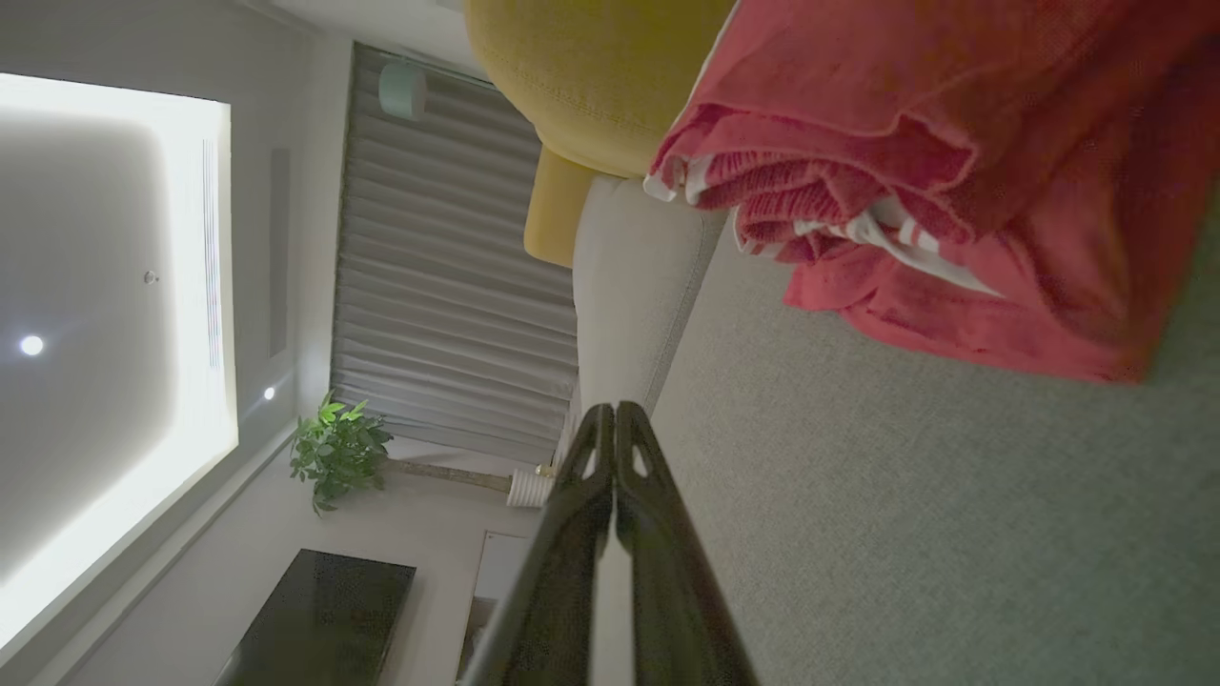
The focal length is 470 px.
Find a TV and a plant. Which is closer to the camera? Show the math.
TV: at (315, 641), depth ≈ 247.5 cm
Plant: at (336, 439), depth ≈ 345.6 cm
Depths: 247.5 < 345.6
Closer: TV
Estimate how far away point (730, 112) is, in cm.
14.0
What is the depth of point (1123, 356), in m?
0.103
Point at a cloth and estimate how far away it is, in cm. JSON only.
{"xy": [976, 112], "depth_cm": 9.4}
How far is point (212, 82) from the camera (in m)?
2.416
